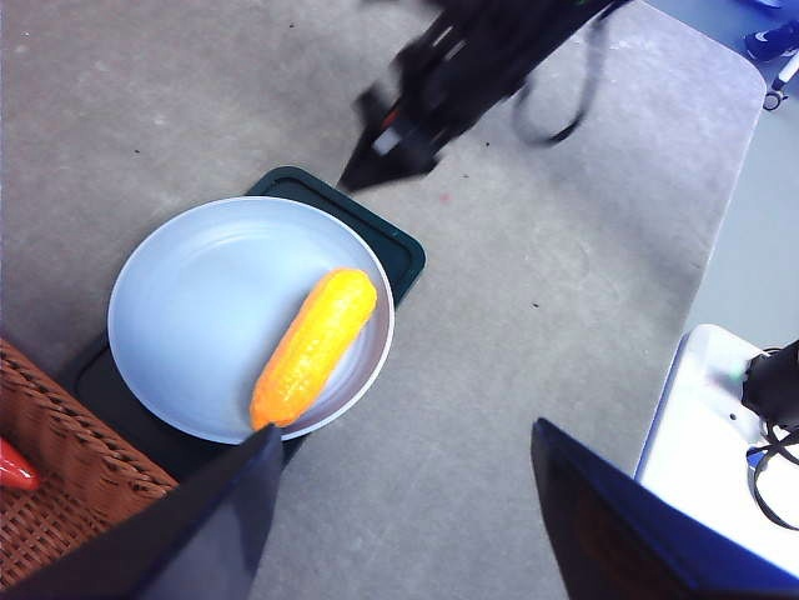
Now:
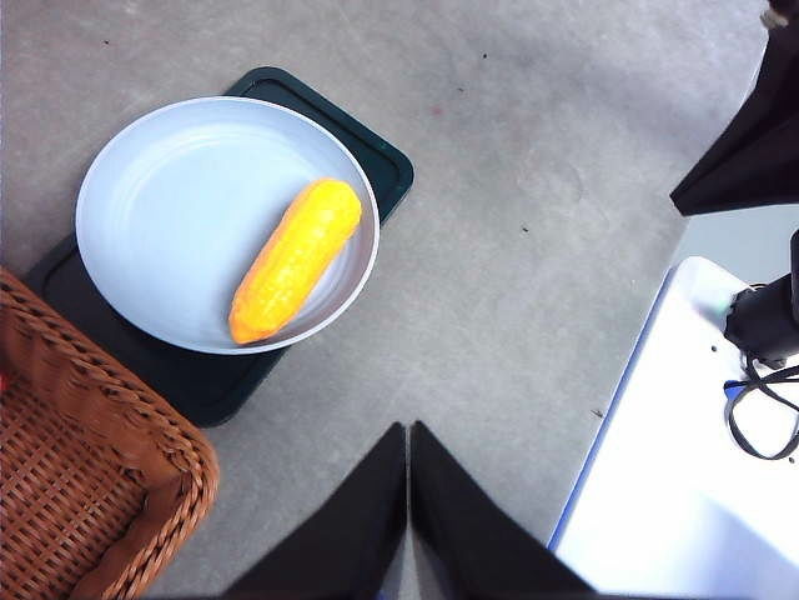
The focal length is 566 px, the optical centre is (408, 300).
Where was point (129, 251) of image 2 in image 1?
[157, 346]
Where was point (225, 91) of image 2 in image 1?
[247, 191]
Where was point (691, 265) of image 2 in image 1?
[702, 334]
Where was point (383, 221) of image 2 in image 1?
[398, 304]
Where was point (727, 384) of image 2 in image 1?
[749, 451]
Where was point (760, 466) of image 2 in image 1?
[790, 536]
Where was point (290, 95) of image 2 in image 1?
[307, 191]
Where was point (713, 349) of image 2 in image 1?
[732, 417]
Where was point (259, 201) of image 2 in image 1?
[279, 292]
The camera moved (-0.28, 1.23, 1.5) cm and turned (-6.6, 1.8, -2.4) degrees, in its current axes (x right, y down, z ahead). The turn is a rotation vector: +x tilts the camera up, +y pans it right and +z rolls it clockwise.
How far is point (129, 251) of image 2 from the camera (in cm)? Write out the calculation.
In image 1: (157, 346)
Lens distortion: small
With the camera's turn undone = (157, 346) rotated by (6.6, -1.8, 2.4) degrees = (135, 270)
Disparity in y = 270 - 251 = 19 px
Pixels from centre = 270 - 300 = -30 px
Depth = (focal length * move down - pixels from centre * move ahead) / disparity = (566 * 1.23 - (-30) * 1.5) / 19 = (696.18 - (-45)) / 19 = 741.18 / 19 = 39.0 cm
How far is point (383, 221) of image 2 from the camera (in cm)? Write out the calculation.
In image 1: (398, 304)
Lens distortion: small
With the camera's turn undone = (398, 304) rotated by (6.6, -1.8, 2.4) degrees = (381, 238)
Disparity in y = 238 - 221 = 17 px
Pixels from centre = 238 - 300 = -62 px
Depth = (focal length * move down - pixels from centre * move ahead) / disparity = (566 * 1.23 - (-62) * 1.5) / 17 = (696.18 - (-93)) / 17 = 789.18 / 17 = 46.4 cm
